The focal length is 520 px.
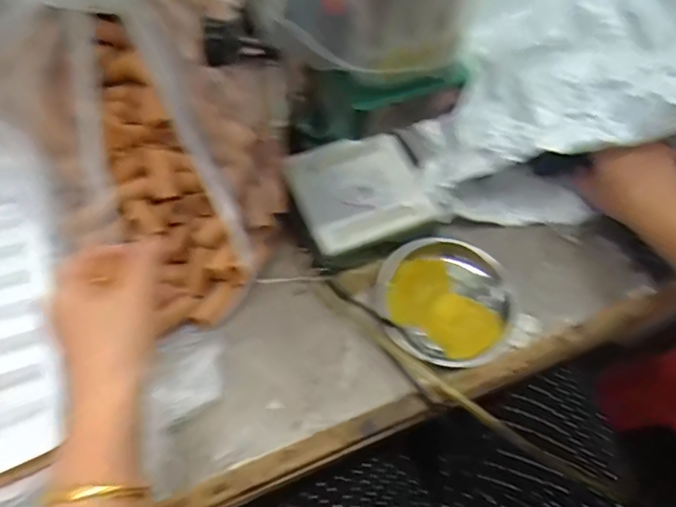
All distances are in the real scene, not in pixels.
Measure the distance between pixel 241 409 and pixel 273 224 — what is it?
6.83 inches

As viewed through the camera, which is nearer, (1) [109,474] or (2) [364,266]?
(1) [109,474]

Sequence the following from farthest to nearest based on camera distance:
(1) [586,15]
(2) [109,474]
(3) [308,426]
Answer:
(1) [586,15], (3) [308,426], (2) [109,474]

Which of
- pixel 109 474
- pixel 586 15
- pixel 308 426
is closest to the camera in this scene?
pixel 109 474

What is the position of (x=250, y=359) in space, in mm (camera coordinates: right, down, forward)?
(-79, 96, 468)

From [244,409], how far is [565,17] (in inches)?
18.84

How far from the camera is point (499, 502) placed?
1.657 ft

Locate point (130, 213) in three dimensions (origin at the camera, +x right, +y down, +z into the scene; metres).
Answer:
(-0.190, -0.037, 0.472)

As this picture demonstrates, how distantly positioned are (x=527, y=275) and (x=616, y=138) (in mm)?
150

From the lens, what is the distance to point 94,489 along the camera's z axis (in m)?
0.276

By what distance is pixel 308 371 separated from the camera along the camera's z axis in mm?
468

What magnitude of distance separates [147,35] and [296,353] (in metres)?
0.333

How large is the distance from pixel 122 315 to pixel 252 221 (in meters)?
0.193

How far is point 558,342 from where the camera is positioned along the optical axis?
46.4 cm

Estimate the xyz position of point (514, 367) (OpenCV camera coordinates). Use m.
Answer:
(0.157, 0.101, 0.457)

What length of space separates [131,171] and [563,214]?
434mm

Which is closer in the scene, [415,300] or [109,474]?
[109,474]

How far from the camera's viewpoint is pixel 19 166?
1.507 feet

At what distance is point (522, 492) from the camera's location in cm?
50.2

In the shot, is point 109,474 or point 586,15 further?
point 586,15

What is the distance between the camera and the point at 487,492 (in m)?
0.523

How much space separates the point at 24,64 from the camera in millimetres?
512

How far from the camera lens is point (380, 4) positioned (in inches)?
12.03
